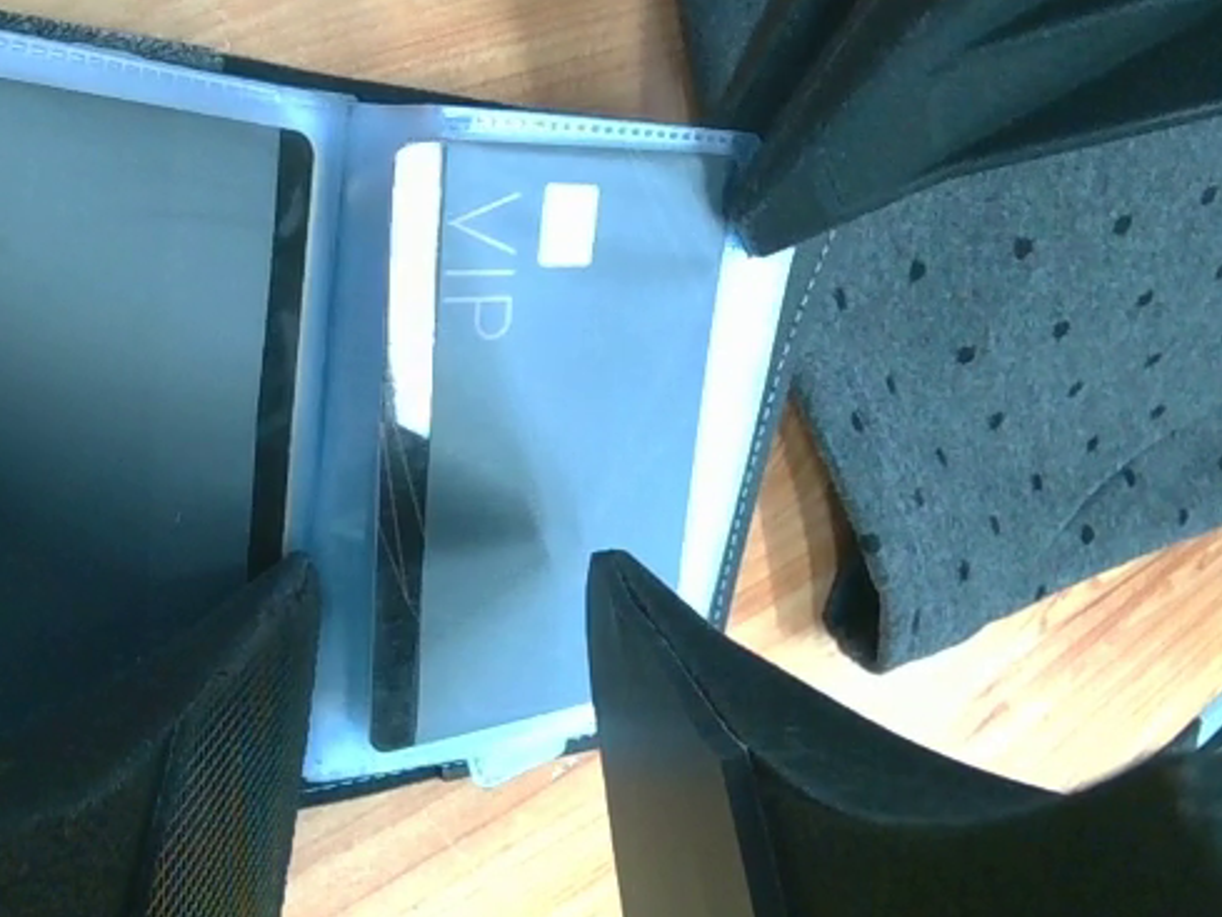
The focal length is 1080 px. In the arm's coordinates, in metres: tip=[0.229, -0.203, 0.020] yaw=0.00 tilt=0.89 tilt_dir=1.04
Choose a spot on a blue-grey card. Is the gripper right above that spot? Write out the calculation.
Blue-grey card: at (546, 448)
Where the gripper would land: (446, 567)
Gap right in the picture ≈ 0.015 m
Gap up in the picture ≈ 0.016 m
Picture right, in the arm's axes = (cos(yaw), sin(yaw)) = (cos(0.00), sin(0.00)) = (1.000, 0.000)
Picture up, in the arm's axes = (-sin(yaw), cos(yaw)) = (0.000, 1.000)
Move = gap right · picture right + gap up · picture up = 0.015 · (1.000, 0.000) + 0.016 · (0.000, 1.000) = (0.015, 0.016) m
Goal = tip + move = (0.229, -0.203) + (0.015, 0.016) = (0.244, -0.187) m
Length of the move = √(0.015² + 0.016²) = 0.022 m
Lined up (within 0.02 m)? 0.022 ≥ 0.02, so no
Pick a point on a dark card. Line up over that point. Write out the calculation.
Dark card: at (46, 398)
Where the gripper would land: (446, 567)
Gap right in the picture ≈ -0.052 m
Gap up in the picture ≈ 0.025 m
Picture right, in the arm's axes = (cos(yaw), sin(yaw)) = (cos(0.00), sin(0.00)) = (1.000, 0.000)
Picture up, in the arm's axes = (-sin(yaw), cos(yaw)) = (0.000, 1.000)
Move = gap right · picture right + gap up · picture up = -0.052 · (1.000, 0.000) + 0.025 · (0.000, 1.000) = (-0.052, 0.025) m
Goal = tip + move = (0.229, -0.203) + (-0.052, 0.025) = (0.177, -0.178) m
Length of the move = √((-0.052)² + 0.025²) = 0.058 m
Lined up before the move (within 0.02 m)? 0.058 ≥ 0.02, so no
